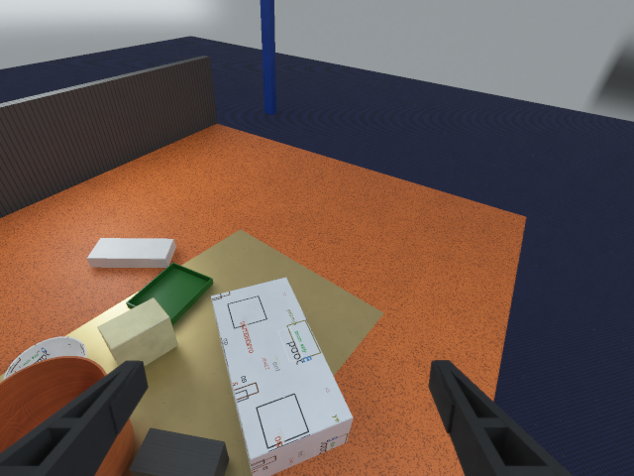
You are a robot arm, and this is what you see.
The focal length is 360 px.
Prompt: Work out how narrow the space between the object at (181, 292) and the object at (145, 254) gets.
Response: 9mm.

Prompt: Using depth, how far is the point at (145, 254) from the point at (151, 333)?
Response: 193mm.

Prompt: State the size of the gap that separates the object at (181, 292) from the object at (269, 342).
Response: 53mm.

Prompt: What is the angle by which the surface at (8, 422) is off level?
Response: 89°.

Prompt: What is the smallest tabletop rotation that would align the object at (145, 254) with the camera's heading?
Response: 85°.

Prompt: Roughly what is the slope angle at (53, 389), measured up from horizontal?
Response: 89°.

